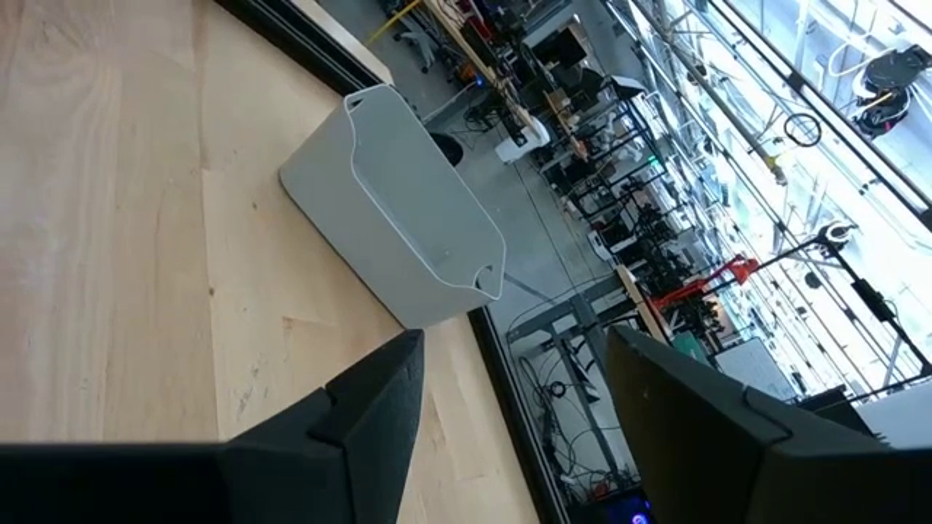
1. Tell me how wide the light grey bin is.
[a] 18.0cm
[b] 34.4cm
[a]
